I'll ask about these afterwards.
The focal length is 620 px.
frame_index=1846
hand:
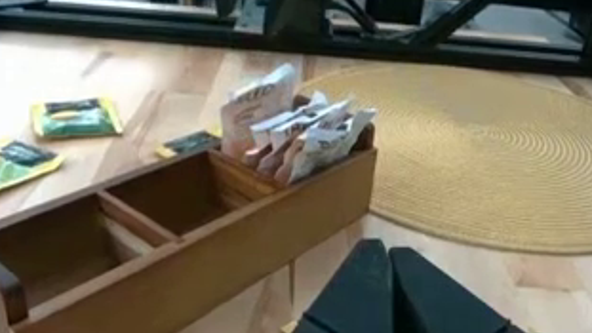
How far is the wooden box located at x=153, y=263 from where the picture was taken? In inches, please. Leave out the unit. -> 11.1
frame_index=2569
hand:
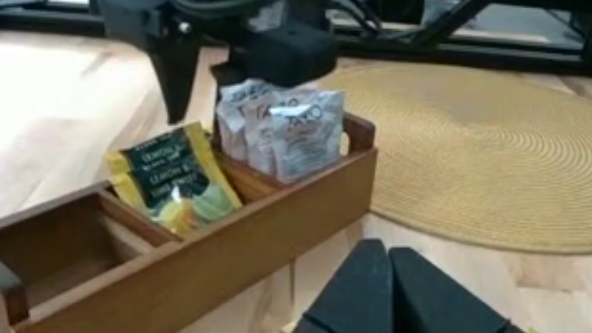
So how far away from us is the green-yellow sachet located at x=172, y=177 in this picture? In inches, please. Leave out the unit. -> 13.8
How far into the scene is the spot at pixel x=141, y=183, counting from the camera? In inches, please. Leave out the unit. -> 13.4
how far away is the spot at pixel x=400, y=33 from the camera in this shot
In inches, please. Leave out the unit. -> 29.6
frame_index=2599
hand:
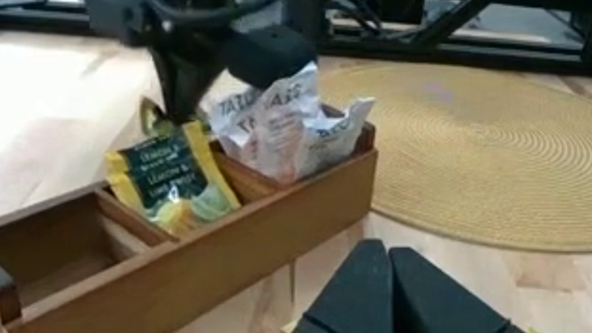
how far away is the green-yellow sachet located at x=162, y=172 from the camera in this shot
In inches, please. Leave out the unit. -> 13.8
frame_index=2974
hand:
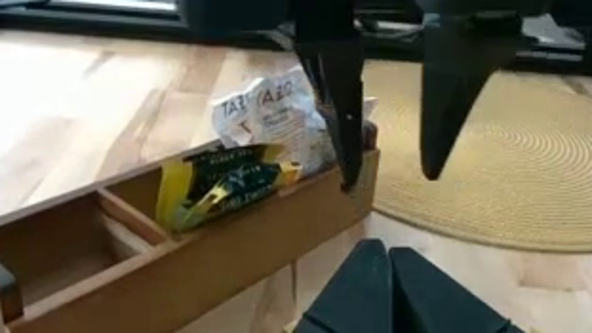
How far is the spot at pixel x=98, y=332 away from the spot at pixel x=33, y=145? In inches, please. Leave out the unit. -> 9.2
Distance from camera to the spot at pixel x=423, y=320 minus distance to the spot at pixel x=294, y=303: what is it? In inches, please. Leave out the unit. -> -8.9
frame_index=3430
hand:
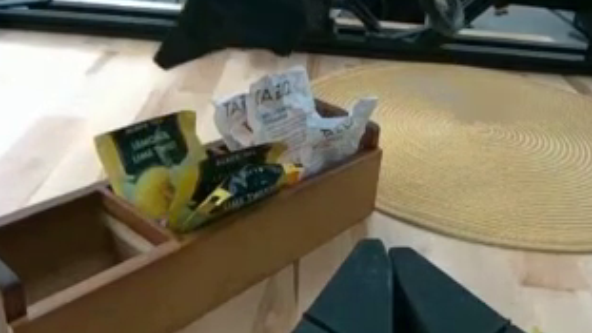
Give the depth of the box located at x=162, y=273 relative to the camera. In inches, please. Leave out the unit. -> 10.7
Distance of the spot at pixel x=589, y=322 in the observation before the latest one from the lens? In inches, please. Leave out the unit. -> 12.3
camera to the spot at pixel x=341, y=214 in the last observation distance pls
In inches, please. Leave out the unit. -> 13.9
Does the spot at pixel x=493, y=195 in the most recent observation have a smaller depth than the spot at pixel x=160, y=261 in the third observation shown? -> no
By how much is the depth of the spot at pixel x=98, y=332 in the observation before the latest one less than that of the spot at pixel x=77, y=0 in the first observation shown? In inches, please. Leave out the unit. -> 20.6
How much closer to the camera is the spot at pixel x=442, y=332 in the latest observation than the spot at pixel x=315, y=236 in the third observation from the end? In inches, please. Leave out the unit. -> 12.0
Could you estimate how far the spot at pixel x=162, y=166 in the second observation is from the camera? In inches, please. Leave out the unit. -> 13.9
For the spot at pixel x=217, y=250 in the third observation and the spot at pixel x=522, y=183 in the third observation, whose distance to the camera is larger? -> spot at pixel x=522, y=183 in the third observation
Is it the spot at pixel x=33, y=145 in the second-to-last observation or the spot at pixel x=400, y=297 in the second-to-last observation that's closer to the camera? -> spot at pixel x=400, y=297 in the second-to-last observation
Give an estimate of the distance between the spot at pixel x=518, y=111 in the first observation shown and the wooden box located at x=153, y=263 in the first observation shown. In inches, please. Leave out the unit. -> 17.8
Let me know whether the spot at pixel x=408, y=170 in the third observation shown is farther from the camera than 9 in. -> yes
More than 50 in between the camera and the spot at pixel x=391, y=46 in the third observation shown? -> no
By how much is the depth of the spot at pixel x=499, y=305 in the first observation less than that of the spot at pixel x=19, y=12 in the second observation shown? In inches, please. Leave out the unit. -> 15.5
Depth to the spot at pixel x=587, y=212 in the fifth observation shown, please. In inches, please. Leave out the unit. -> 16.2
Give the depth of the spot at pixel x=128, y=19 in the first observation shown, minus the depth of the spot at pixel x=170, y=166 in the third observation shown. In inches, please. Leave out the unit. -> 15.0
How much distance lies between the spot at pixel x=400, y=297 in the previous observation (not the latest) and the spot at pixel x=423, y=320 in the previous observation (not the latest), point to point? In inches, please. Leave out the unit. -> 0.3
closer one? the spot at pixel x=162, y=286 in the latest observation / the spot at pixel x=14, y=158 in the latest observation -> spot at pixel x=162, y=286 in the latest observation
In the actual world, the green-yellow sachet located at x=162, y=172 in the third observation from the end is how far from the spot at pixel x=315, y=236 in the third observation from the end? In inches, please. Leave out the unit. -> 3.9
